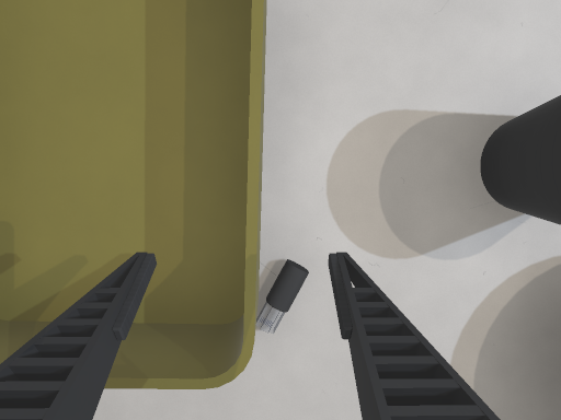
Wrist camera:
Operator: Guess how far the bin at (135, 175) is from the lens. Round it. Reply in plain English.
Robot: From where the picture was taken, the bin at (135, 175) is about 8 inches away.
Operator: How far is the plug at (282, 295) from where the picture was taken? Round it. Reply in plain English.
Robot: The distance from the camera to the plug at (282, 295) is 7 inches.
Operator: What's the distance from my viewpoint to pixel (34, 56)? Round it. Reply in plain English.
Robot: From where the picture was taken, pixel (34, 56) is about 7 inches away.
Operator: Depth reading at pixel (236, 269)? Round it. Reply in plain English.
Robot: Relative to the camera, pixel (236, 269) sits at a depth of 8 inches.
Operator: How far is pixel (8, 214) from where the picture was taken? Round it. Reply in plain English.
Robot: The z-distance from the camera to pixel (8, 214) is 8 inches.
Operator: how far away is pixel (192, 235) from the camera in this shot
Round it. Reply in plain English.
Robot: Pixel (192, 235) lies at roughly 8 inches from the camera.
Operator: distance pixel (8, 214) and the bin at (135, 175)
Round it. Reply in plain English.
Robot: A string stretched from pixel (8, 214) to the bin at (135, 175) would measure 3 inches.
